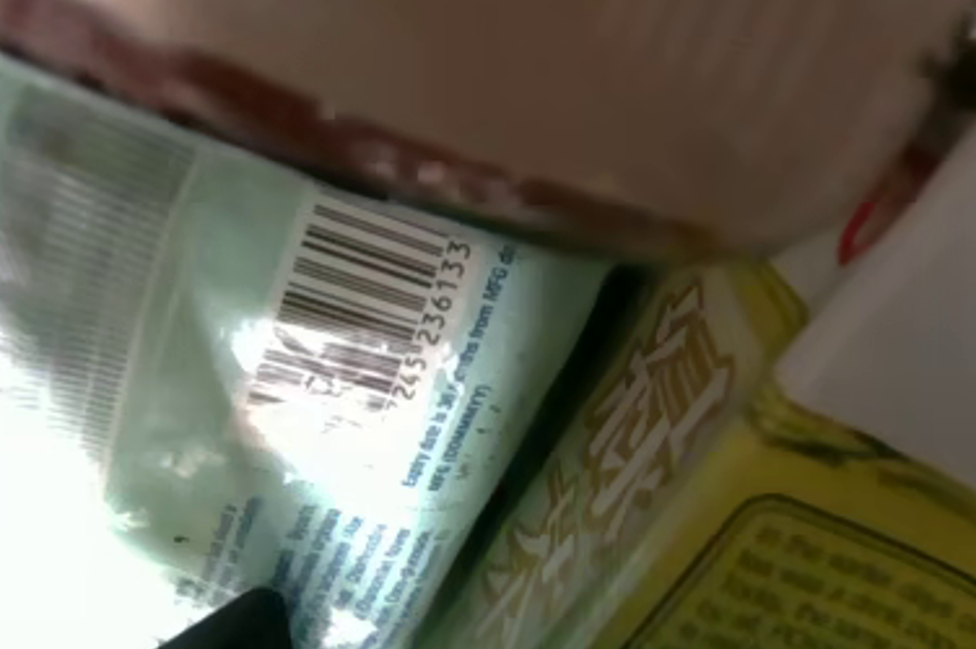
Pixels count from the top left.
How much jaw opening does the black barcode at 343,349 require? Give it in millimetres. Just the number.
12
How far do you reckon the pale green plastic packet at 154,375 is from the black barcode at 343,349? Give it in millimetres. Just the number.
17
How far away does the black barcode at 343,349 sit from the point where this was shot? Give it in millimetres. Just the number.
74
